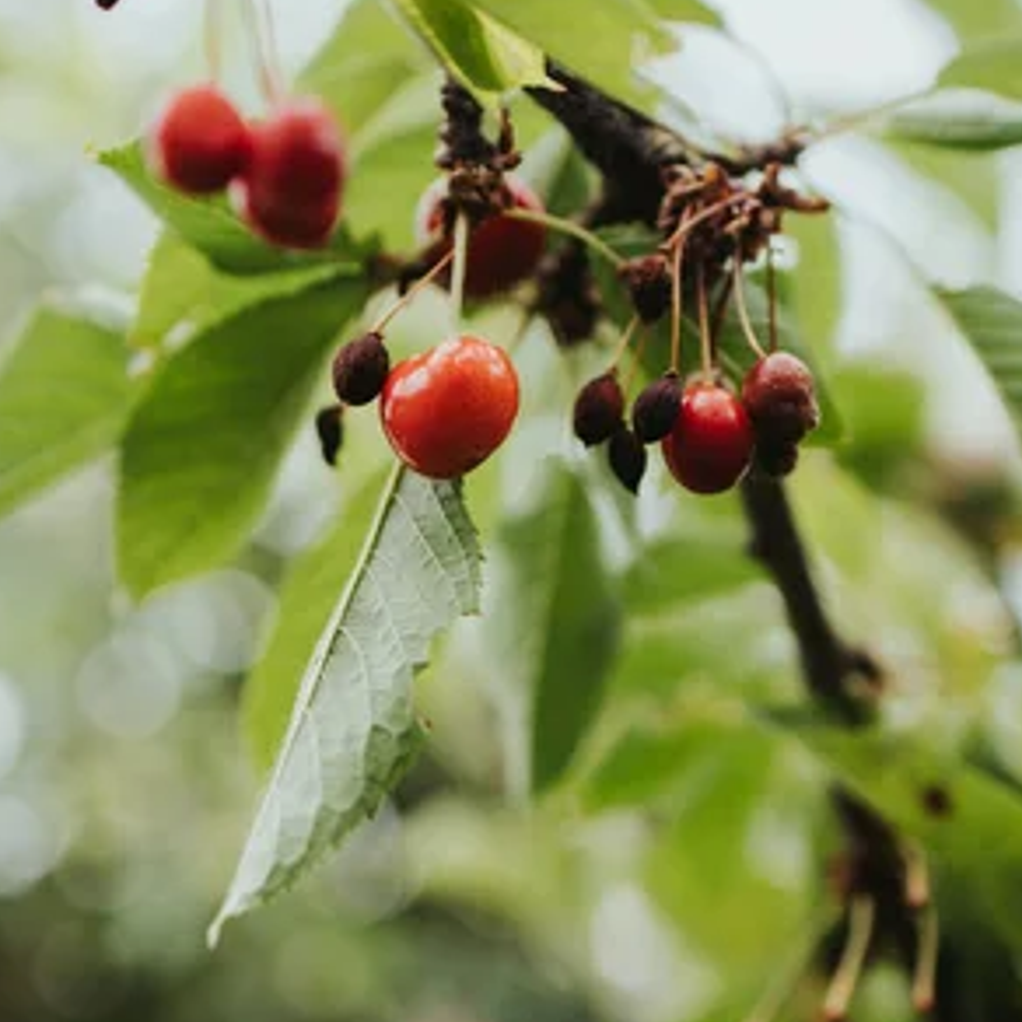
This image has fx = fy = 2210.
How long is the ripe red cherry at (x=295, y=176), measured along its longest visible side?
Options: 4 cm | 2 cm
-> 2 cm
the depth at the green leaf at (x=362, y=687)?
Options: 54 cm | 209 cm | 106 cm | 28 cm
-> 28 cm
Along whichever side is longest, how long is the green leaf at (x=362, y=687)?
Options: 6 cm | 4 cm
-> 6 cm
